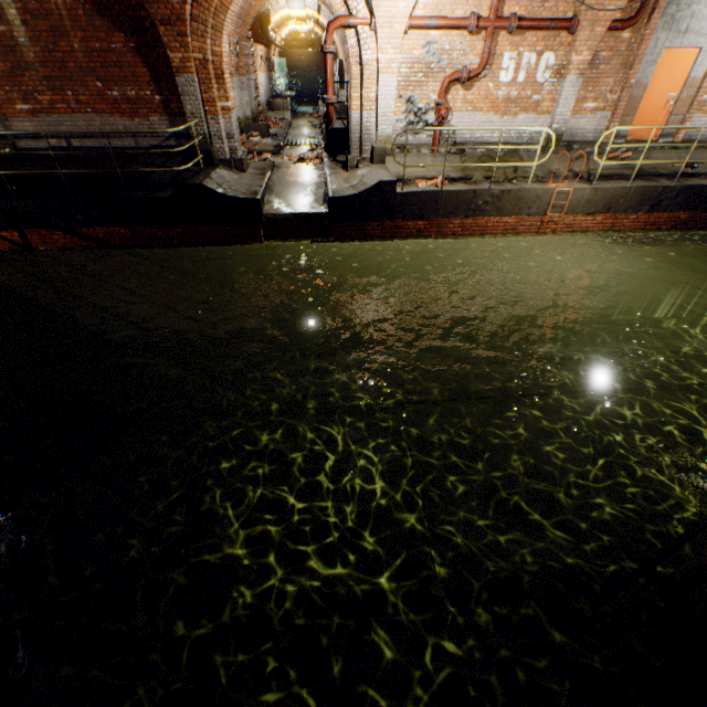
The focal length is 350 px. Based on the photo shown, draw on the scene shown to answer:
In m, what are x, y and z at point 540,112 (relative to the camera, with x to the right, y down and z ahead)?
(5.28, -6.81, 9.97)

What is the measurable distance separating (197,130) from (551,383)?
1234 cm

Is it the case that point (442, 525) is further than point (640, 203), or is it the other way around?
point (640, 203)

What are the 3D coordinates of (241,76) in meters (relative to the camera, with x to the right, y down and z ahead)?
(-4.41, -10.89, 13.91)

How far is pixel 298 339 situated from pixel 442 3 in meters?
9.18

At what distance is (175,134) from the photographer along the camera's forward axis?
9539mm

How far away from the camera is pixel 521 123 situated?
1010 cm

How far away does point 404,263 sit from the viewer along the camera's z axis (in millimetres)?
10062

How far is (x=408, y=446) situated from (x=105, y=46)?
39.7 ft

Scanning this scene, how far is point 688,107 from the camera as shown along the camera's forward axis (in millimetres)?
10133

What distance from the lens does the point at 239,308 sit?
10.5 m

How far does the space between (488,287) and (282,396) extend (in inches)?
277

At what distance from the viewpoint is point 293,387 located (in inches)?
414

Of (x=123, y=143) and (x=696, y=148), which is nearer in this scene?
(x=123, y=143)

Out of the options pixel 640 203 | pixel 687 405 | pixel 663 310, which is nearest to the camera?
pixel 640 203

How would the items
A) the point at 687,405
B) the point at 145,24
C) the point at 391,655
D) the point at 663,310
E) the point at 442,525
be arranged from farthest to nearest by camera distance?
the point at 663,310 > the point at 687,405 > the point at 145,24 > the point at 442,525 > the point at 391,655

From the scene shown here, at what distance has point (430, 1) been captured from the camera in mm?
8359

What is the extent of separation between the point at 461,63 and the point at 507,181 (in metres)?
3.20

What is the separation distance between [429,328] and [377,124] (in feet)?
19.9

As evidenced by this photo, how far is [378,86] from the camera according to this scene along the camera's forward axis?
29.9ft

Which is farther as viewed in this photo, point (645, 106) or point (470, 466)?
point (645, 106)

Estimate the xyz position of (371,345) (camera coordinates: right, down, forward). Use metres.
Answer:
(0.58, -0.27, 11.34)

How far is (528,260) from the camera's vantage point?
407 inches
